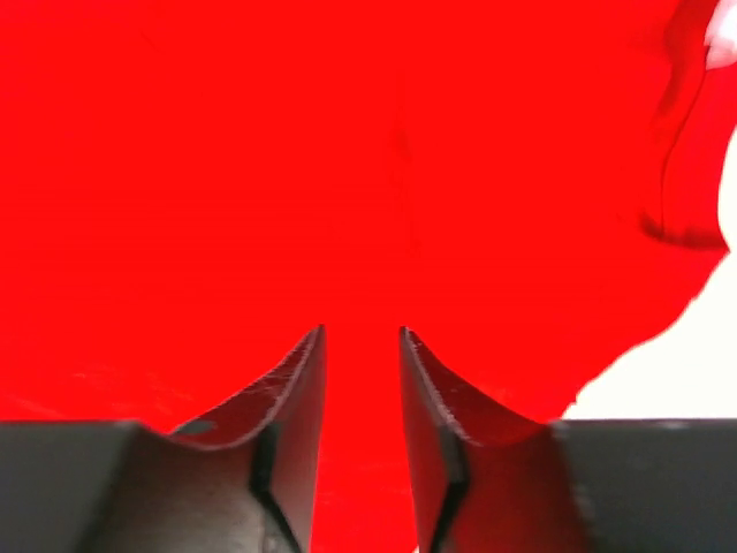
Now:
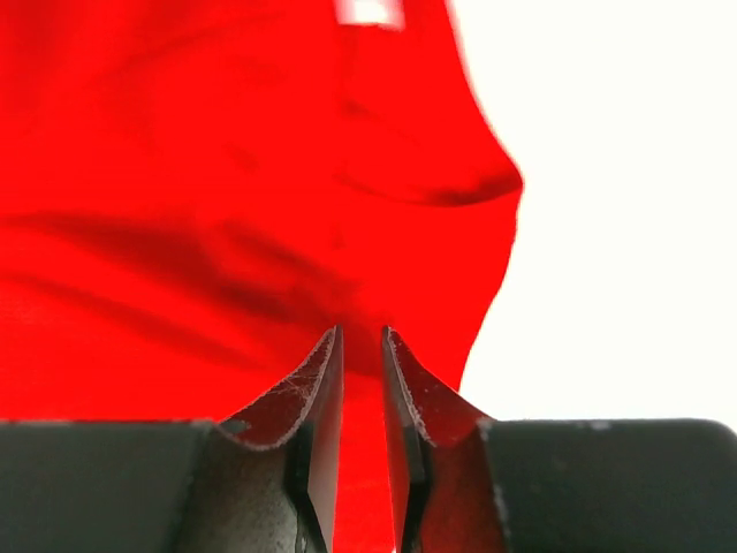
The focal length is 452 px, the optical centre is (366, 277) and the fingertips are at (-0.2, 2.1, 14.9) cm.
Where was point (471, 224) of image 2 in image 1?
[662, 265]
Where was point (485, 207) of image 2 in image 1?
[683, 254]
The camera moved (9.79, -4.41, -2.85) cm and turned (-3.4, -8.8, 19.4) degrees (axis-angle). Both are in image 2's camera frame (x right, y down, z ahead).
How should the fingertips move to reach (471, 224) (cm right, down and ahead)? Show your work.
In image 1: (662, 265)
Lens distortion: small
With the camera's turn undone = (662, 265) rotated by (3.4, 8.8, -19.4) degrees = (746, 112)
Disparity in x = 746 - 471 = 275 px
Pixels from centre = 746 - 366 = 380 px
Depth = (focal length · move right - pixels from centre · move ahead) / disparity = (452 · 9.79 - 380 · (-2.85)) / 275 = (4425.08 - (-1083)) / 275 = 5508.08 / 275 = 20.0 cm
Right of the camera = (x - centre x) · depth / focal length = (471 - 366) · 20.0 / 452 = 4.6 cm
Down from the camera = (y - centre y) · depth / focal length = (224 - 277) · 20.0 / 452 = -2.3 cm
Offset = (right, down, depth) - fingertips = (4.6, -2.3, 20.0) - (-0.2, 2.1, 14.9) = (4.8, -4.4, 5.1) cm
If I closed now, would that point be between the fingertips? no
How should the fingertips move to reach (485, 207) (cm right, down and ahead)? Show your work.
In image 1: (683, 254)
Lens distortion: small
With the camera's turn undone = (683, 254) rotated by (3.4, 8.8, -19.4) degrees = (768, 90)
Disparity in x = 768 - 485 = 283 px
Pixels from centre = 768 - 366 = 402 px
Depth = (focal length · move right - pixels from centre · move ahead) / disparity = (452 · 9.79 - 402 · (-2.85)) / 283 = (4425.08 - (-1145.7)) / 283 = 5570.78 / 283 = 19.7 cm
Right of the camera = (x - centre x) · depth / focal length = (485 - 366) · 19.7 / 452 = 5.2 cm
Down from the camera = (y - centre y) · depth / focal length = (207 - 277) · 19.7 / 452 = -3.1 cm
Offset = (right, down, depth) - fingertips = (5.2, -3.1, 19.7) - (-0.2, 2.1, 14.9) = (5.4, -5.2, 4.8) cm
If I closed now, would that point be between the fingertips? no
